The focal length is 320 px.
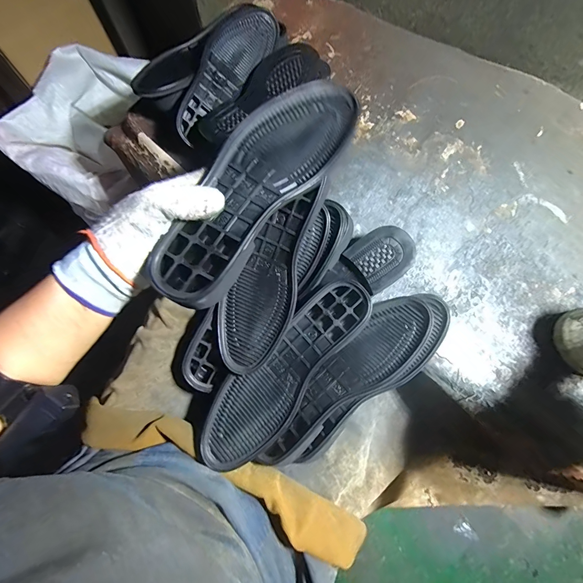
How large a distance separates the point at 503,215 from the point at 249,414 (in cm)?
48.6

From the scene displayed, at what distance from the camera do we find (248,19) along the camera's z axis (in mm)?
547

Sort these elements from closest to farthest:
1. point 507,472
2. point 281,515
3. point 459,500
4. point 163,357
point 281,515 → point 163,357 → point 507,472 → point 459,500

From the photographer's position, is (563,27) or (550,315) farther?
(563,27)

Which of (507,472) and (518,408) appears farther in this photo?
(507,472)

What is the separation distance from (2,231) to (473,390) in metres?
1.605

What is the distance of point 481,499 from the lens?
520 millimetres

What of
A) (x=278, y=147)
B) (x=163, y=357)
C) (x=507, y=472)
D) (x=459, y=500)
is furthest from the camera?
(x=459, y=500)

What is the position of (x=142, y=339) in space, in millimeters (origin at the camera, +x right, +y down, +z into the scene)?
(-209, 68, 448)

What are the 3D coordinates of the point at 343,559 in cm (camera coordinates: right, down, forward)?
(6.2, 32.2, 38.4)

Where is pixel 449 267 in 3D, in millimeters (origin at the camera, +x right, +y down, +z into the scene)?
(234, -36, 473)

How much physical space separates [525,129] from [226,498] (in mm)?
735

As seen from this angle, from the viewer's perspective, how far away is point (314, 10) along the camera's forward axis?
66.7cm

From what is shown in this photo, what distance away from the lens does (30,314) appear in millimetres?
286

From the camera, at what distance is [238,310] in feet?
1.387

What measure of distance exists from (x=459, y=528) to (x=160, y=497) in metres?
0.849

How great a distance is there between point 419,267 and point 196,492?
409 millimetres

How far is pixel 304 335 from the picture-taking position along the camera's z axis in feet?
1.392

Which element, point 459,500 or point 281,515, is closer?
point 281,515

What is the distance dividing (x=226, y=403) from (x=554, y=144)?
0.681 metres

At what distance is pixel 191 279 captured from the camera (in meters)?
0.289

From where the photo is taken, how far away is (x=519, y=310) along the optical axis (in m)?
0.447

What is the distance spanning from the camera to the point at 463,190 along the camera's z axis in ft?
1.705
